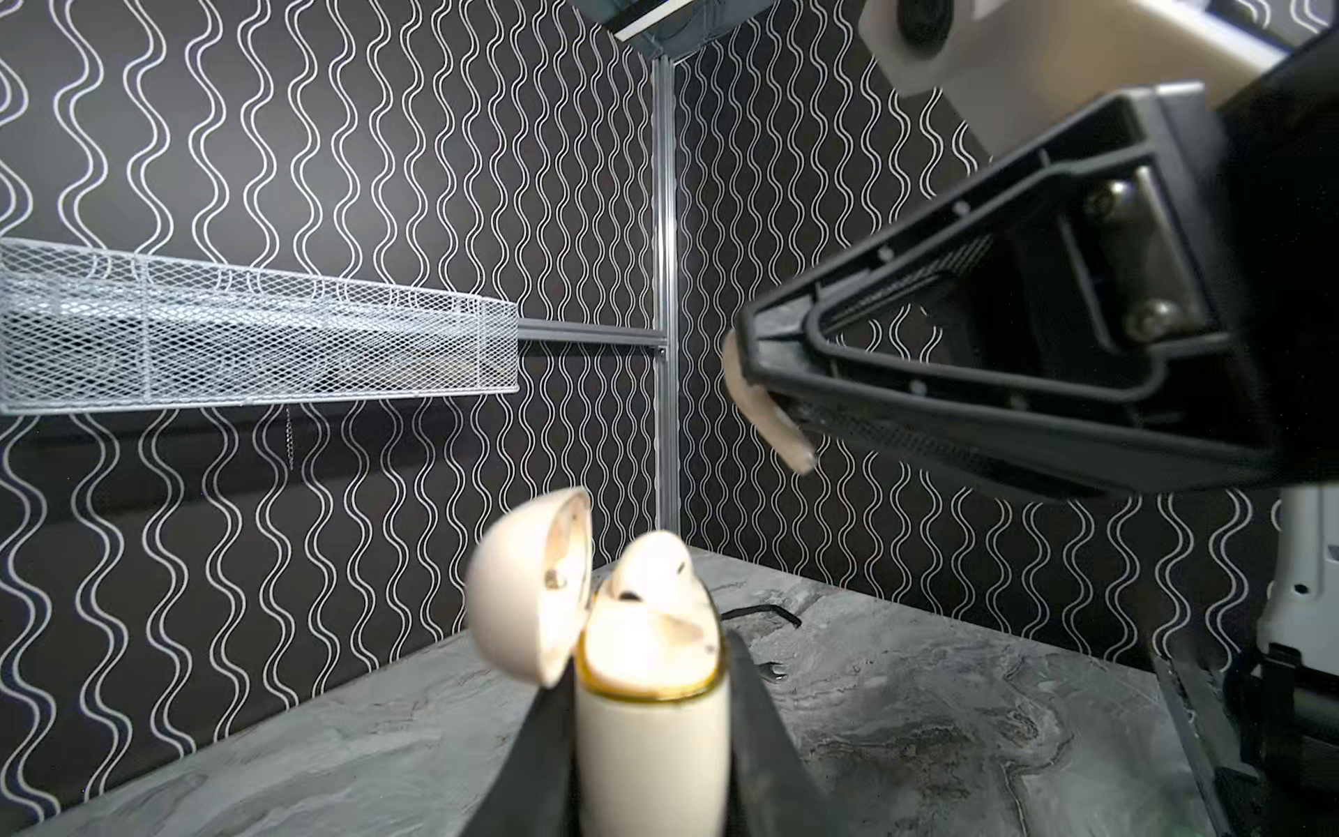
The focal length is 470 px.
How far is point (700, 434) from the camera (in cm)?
100.8
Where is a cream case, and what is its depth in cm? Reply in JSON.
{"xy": [639, 635], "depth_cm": 6.8}
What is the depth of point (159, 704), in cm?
44.8
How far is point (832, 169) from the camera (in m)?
0.79
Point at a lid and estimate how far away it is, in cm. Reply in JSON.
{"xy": [527, 577], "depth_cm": 6.9}
